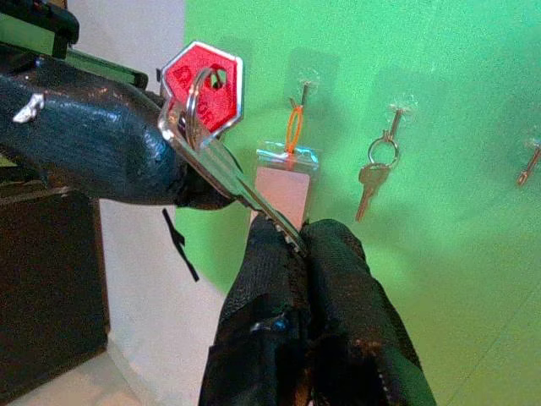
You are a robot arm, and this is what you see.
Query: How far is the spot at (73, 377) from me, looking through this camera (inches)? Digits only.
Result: 33.5
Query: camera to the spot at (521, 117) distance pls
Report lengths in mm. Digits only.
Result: 182
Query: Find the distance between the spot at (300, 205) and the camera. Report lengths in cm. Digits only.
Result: 29.3
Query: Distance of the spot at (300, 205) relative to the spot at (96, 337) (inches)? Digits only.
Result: 32.8
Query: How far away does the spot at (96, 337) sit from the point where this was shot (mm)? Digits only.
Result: 877
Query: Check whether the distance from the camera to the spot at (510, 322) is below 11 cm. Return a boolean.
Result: false
